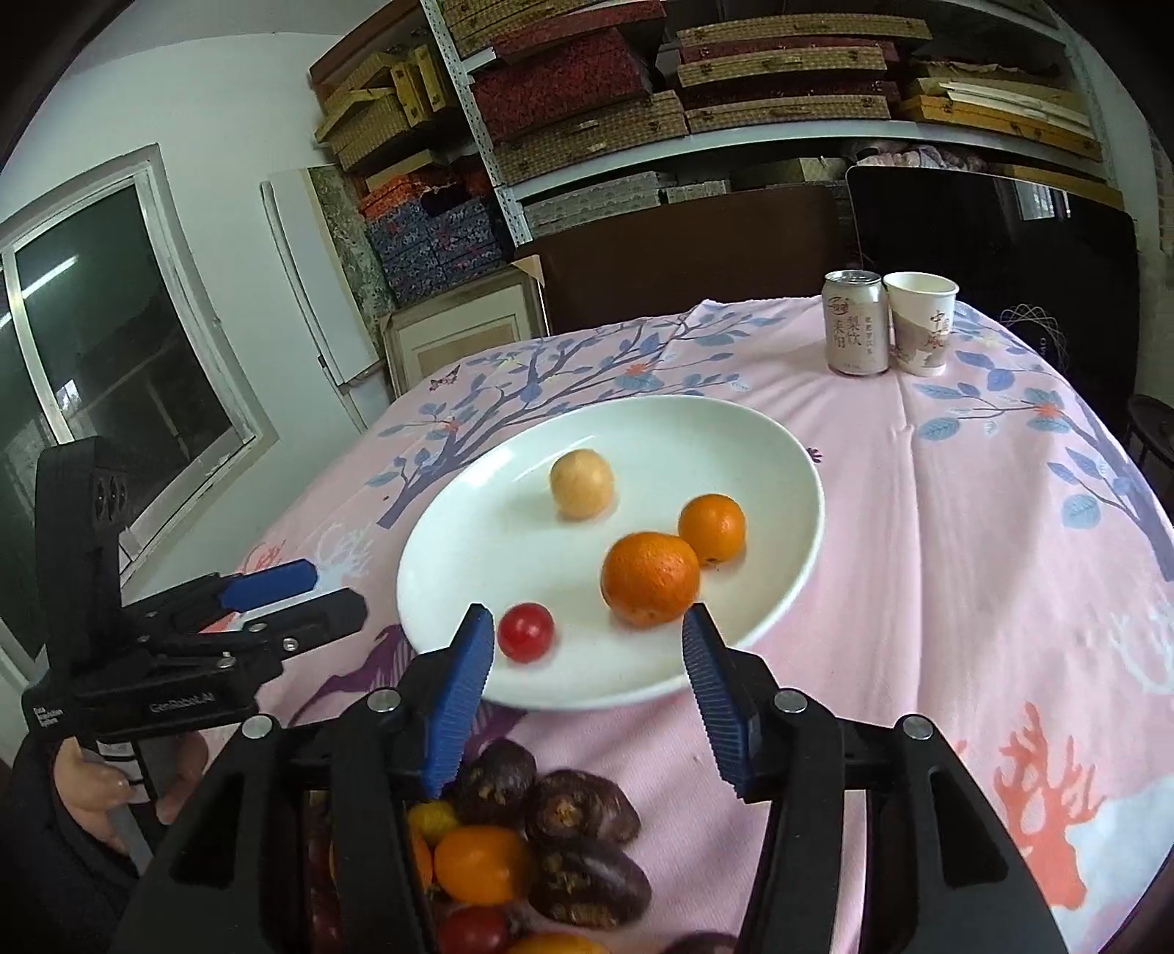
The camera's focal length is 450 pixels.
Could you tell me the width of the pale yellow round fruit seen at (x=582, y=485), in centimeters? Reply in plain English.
Edge to edge, the pale yellow round fruit seen at (x=582, y=485) spans 4.1 centimeters.
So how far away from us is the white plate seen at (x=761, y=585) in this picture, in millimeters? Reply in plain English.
From the viewpoint of this photo, the white plate seen at (x=761, y=585) is 207 millimeters away.
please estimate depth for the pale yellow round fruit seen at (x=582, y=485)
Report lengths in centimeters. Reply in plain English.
The camera is separated from the pale yellow round fruit seen at (x=582, y=485) by 28.4 centimeters.
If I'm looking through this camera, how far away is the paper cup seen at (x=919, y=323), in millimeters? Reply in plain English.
The estimated depth of the paper cup seen at (x=919, y=323) from the camera is 288 millimeters.
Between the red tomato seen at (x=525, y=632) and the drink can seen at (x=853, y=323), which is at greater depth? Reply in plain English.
Of the red tomato seen at (x=525, y=632) and the drink can seen at (x=853, y=323), the more distant from the viewpoint is the drink can.
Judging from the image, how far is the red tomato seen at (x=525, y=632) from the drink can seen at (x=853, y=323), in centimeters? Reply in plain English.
The Euclidean distance from the red tomato seen at (x=525, y=632) to the drink can seen at (x=853, y=323) measures 35.5 centimeters.
